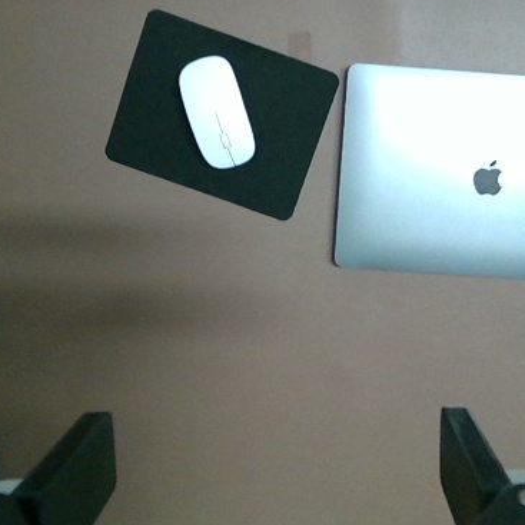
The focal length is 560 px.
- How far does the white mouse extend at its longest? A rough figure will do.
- 11 centimeters
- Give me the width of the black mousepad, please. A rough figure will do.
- 21 centimeters
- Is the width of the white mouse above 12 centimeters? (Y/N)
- N
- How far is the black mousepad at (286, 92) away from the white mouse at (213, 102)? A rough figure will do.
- 8 centimeters
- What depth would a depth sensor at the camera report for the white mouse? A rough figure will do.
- 55 centimeters
